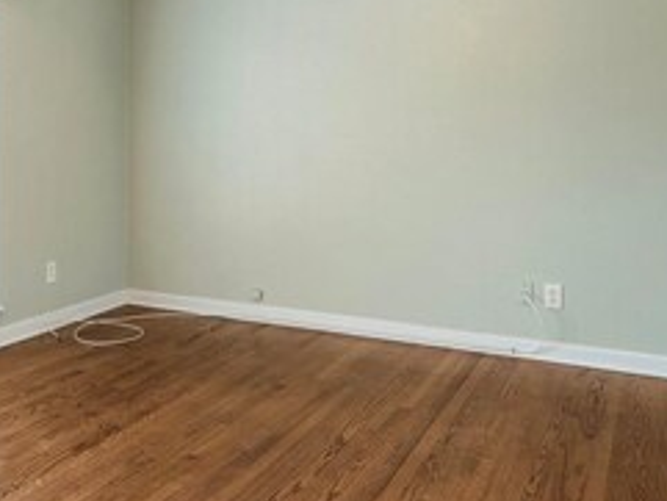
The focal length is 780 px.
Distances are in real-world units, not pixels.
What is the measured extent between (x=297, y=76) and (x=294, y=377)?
171cm

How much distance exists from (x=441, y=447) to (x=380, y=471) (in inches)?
13.6

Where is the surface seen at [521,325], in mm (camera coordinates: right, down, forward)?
(886, 337, 4308)

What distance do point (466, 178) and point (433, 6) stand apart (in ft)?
3.00

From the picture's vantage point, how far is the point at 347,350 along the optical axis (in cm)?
428

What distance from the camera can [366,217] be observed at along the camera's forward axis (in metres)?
4.47

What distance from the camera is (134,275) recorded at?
496 centimetres

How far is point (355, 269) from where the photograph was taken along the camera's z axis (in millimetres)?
4531

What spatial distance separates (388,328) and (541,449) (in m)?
1.41

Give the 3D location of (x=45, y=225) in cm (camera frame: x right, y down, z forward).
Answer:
(-161, -13, 418)

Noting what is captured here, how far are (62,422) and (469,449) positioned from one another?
153 cm

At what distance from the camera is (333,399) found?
355 centimetres

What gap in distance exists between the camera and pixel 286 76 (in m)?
4.48

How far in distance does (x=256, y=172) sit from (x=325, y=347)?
1083mm

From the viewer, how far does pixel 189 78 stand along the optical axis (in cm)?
467

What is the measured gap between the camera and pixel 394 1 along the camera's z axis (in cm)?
422

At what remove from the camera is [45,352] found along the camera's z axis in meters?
3.89

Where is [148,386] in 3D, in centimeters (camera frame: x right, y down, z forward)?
(-85, 60, 354)
